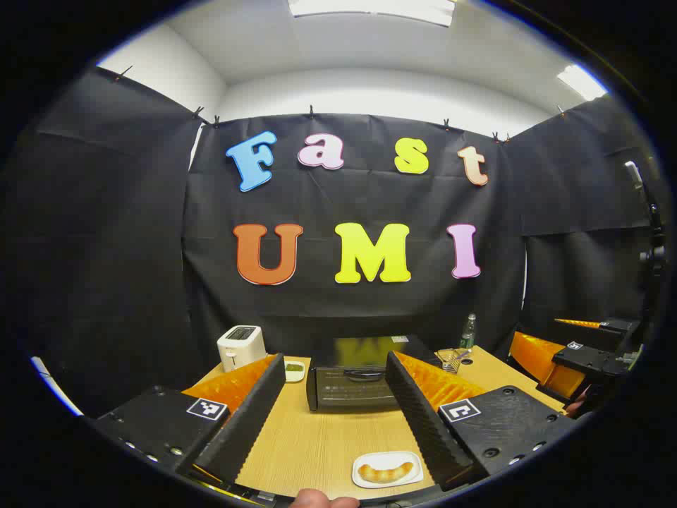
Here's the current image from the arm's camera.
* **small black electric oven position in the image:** (350, 387)
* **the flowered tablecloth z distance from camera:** not in frame
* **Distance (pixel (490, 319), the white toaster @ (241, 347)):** 110.2 cm
